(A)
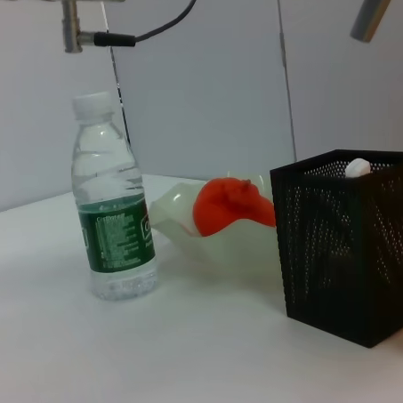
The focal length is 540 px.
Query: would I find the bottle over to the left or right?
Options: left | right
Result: left
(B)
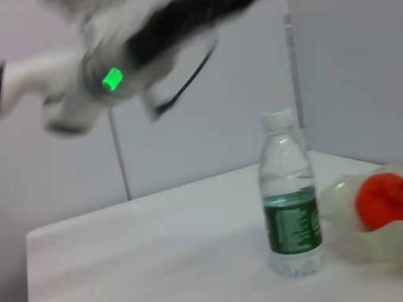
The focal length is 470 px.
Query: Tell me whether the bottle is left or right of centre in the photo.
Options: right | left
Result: right
